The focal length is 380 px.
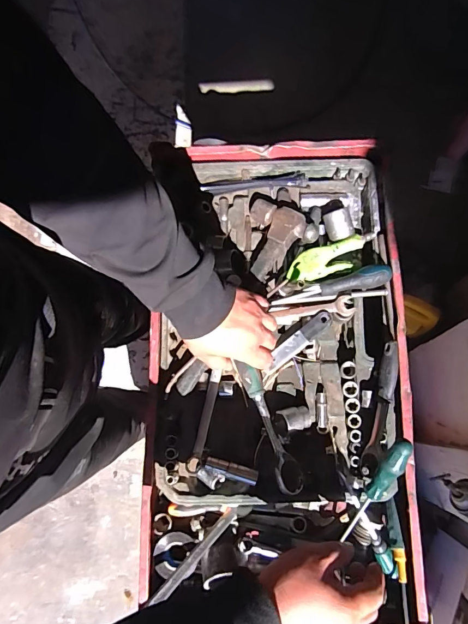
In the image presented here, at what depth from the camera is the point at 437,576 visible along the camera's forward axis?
99.5 cm

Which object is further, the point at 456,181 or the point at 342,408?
the point at 456,181

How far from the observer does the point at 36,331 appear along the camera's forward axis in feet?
1.15

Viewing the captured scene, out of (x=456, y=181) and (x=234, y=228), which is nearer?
(x=234, y=228)

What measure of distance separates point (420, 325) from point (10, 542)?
4.931 feet

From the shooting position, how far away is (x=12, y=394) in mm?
313

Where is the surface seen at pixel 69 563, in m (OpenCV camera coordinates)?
(-0.539, 0.837, 1.279)

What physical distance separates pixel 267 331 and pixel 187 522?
1.006 ft

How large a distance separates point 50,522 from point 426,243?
164.9 centimetres

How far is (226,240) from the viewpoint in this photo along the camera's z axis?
63.2cm

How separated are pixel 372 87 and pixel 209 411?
1.73m

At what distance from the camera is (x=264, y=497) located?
1.724ft

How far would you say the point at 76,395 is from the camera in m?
0.46

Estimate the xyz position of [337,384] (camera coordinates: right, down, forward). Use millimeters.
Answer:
(157, 110, 553)

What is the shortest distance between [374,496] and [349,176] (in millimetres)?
497

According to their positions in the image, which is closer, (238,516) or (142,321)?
(238,516)

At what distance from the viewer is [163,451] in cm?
55.8

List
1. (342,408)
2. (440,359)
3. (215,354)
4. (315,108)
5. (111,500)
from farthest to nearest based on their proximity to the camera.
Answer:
(315,108), (111,500), (440,359), (342,408), (215,354)

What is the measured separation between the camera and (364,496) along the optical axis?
1.658 ft

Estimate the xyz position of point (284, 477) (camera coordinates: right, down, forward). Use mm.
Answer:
(73, 237, 524)

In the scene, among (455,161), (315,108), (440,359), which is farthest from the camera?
(315,108)

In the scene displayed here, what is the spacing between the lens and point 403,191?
1492mm

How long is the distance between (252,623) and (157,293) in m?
0.33
